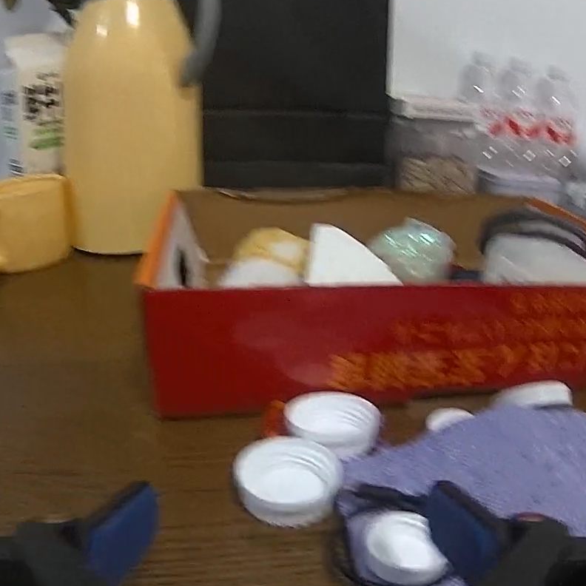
Operator: Quick one: is the small white cap @ column 285, row 479 under 0.02 m wide? Format: JSON
Robot: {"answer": false}
Operator: Please report the distance between the lens and the small white cap @ column 285, row 479. In m, please. Format: JSON
Robot: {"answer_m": 0.214}
Operator: Distance of the purple fabric pouch @ column 519, row 459 from the lens in m? Format: JSON
Robot: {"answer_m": 0.215}
Operator: Pick the nearer of the red cardboard box @ column 223, row 351 and the yellow mug @ column 14, row 228. Format: JSON
Robot: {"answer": "red cardboard box"}
